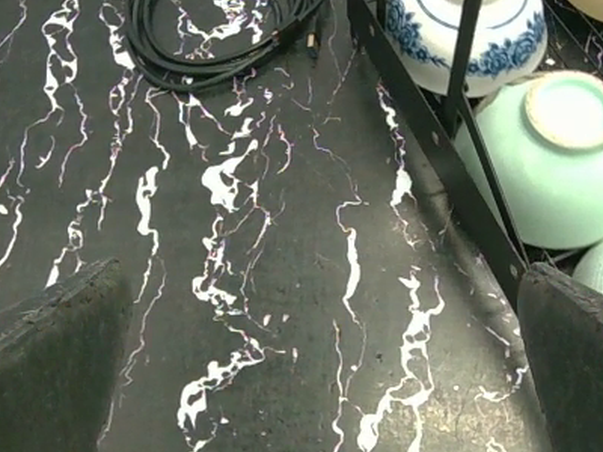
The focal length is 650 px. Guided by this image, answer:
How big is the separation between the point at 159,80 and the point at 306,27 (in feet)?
0.40

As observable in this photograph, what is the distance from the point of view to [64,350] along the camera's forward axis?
0.12m

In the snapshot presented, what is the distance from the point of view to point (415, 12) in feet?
1.36

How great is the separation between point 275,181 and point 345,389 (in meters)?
0.15

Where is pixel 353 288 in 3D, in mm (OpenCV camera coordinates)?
(34, 40, 417)

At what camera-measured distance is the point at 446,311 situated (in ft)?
1.33

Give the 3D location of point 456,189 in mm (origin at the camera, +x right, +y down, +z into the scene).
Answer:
(99, -24, 412)

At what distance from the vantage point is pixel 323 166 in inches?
18.01

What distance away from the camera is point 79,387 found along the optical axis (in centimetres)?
12.3

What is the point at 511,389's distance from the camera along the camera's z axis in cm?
38.1

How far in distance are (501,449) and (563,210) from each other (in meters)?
0.14

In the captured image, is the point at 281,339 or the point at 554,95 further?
the point at 281,339

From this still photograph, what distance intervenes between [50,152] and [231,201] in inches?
5.69

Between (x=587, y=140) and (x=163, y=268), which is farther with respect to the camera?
(x=163, y=268)

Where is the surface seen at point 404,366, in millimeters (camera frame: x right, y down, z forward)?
(63, 84, 394)

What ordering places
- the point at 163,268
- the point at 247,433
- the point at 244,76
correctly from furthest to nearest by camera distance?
1. the point at 244,76
2. the point at 163,268
3. the point at 247,433

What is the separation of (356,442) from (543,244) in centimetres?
15.8

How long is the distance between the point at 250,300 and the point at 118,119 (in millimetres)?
179

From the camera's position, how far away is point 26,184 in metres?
0.47

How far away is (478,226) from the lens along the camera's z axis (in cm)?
39.4

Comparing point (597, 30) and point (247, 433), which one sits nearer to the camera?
point (247, 433)

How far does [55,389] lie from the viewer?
0.11 metres

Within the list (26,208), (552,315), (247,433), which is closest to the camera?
(552,315)
